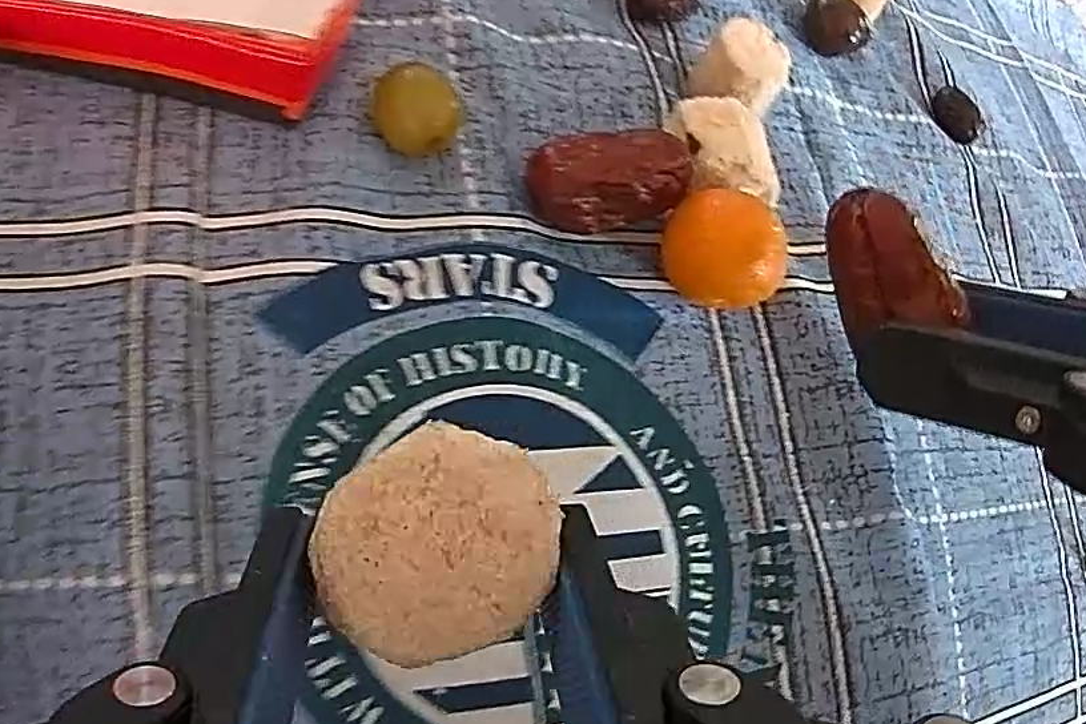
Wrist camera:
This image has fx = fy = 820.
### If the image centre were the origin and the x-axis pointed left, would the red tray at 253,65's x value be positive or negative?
positive

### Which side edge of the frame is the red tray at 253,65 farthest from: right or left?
right

